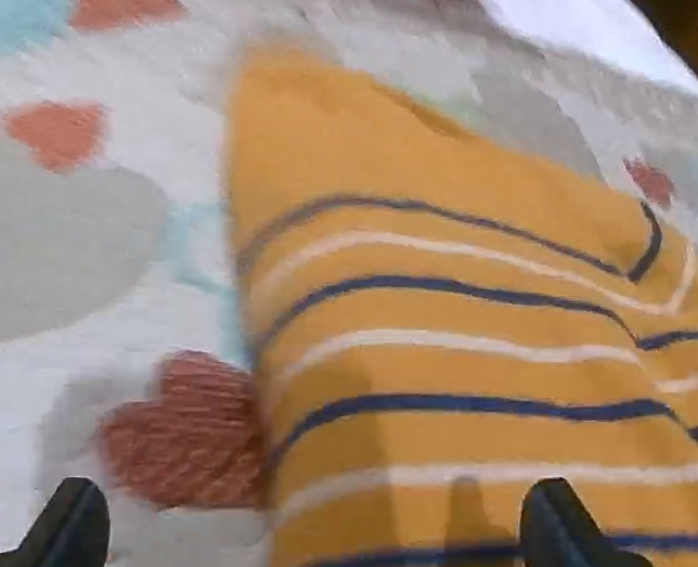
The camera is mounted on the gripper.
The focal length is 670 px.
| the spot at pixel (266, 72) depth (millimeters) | 312 |
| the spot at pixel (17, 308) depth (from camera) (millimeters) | 220 |
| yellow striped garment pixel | (495, 404) |
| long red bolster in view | false |
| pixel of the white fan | no white fan visible |
